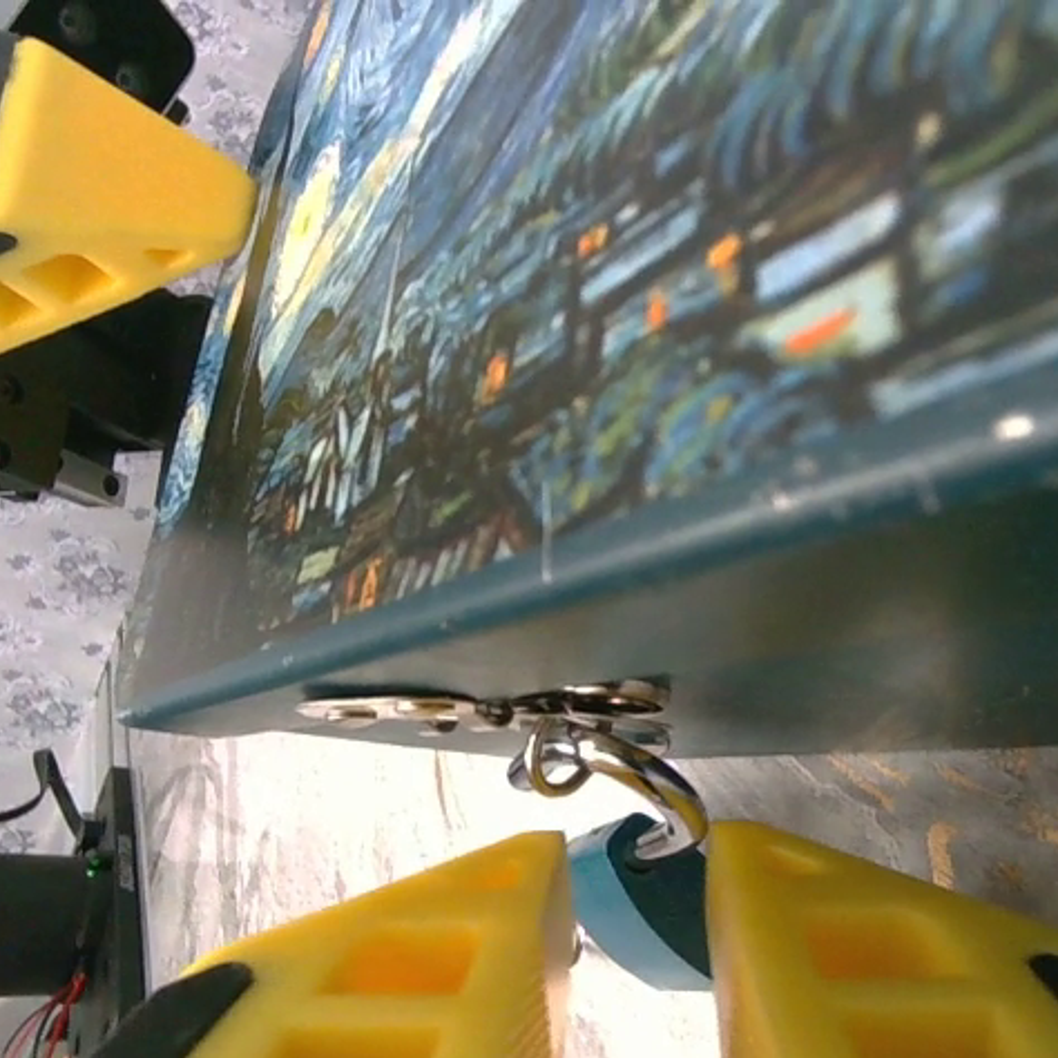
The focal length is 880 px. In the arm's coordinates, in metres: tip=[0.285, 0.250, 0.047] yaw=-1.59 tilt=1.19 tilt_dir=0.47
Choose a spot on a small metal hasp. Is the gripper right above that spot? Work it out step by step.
Small metal hasp: at (469, 713)
Where the gripper would land: (688, 872)
Offset right in the image ≈ 0.002 m
Offset up in the image ≈ 0.013 m
Image right, in the arm's axes = (cos(yaw), sin(yaw)) = (cos(-1.59), sin(-1.59)) = (-0.019, -1.000)
Image up, in the arm's axes = (-sin(yaw), cos(yaw)) = (1.000, -0.019)
Move = offset right × image right + offset up × image up = 0.002 × (-0.019, -1.000) + 0.013 × (1.000, -0.019) = (0.013, -0.002) m
New position = tip + move = (0.285, 0.250) + (0.013, -0.002) = (0.298, 0.248) m
Length of the move = √(0.013² + (-0.002)²) = 0.013 m
Lined up (within 0.02 m)? 0.013 < 0.02, so yes
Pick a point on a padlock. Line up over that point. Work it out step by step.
Padlock: at (637, 934)
Where the gripper would land: (688, 872)
Offset right in the image ≈ -0.012 m
Offset up in the image ≈ -0.005 m
Image right, in the arm's axes = (cos(yaw), sin(yaw)) = (cos(-1.59), sin(-1.59)) = (-0.019, -1.000)
Image up, in the arm's axes = (-sin(yaw), cos(yaw)) = (1.000, -0.019)
Move = offset right × image right + offset up × image up = -0.012 × (-0.019, -1.000) + (-0.005) × (1.000, -0.019) = (-0.005, 0.012) m
New position = tip + move = (0.285, 0.250) + (-0.005, 0.012) = (0.280, 0.262) m
Length of the move = √((-0.005)² + 0.012²) = 0.013 m
Already lined up (within 0.02 m)? 0.013 < 0.02, so yes
